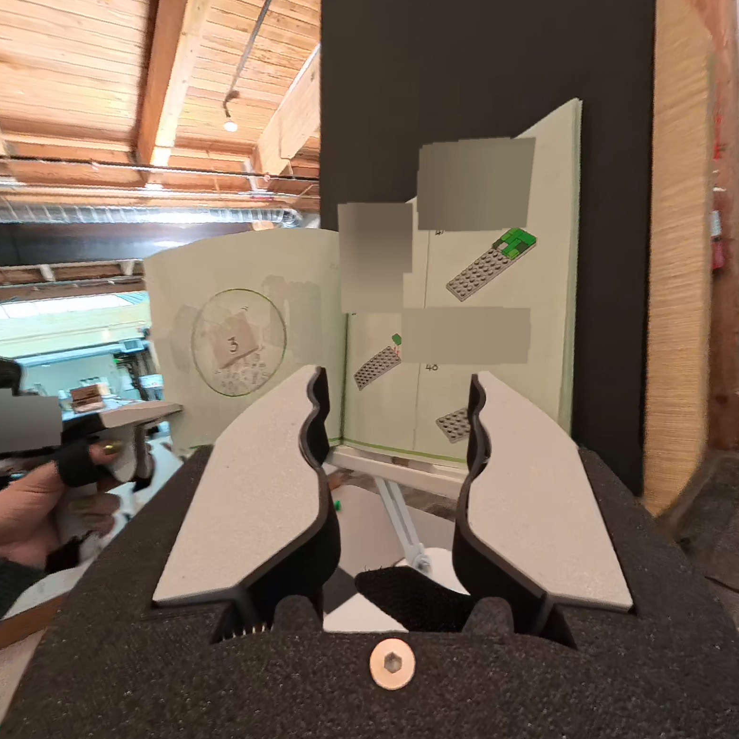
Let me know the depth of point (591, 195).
Roughly 0.168 m from the viewpoint.

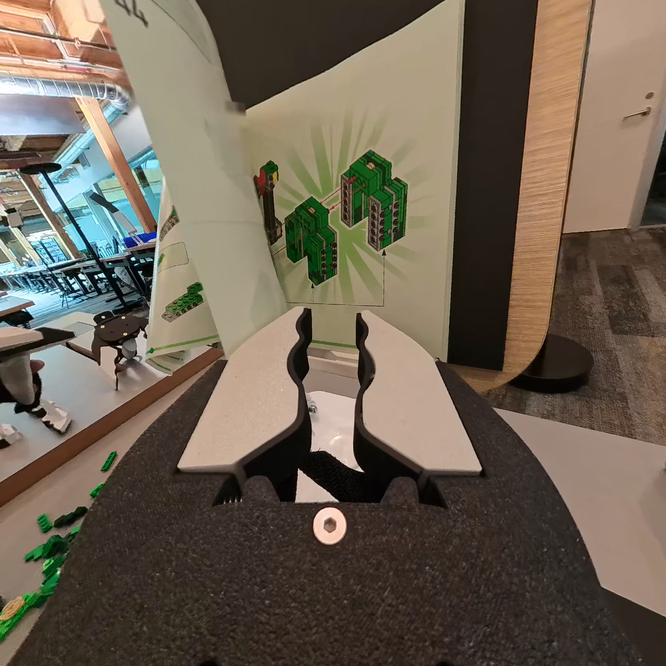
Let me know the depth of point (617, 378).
Roughly 1.147 m from the viewpoint.

